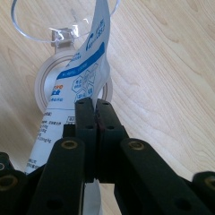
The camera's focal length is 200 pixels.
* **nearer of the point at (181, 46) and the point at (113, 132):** the point at (113, 132)
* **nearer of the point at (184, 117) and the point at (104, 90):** the point at (104, 90)
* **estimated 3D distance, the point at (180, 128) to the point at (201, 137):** 3.9cm
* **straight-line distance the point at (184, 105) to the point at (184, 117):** 2.0cm
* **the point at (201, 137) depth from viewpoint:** 34.0cm
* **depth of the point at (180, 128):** 33.0cm
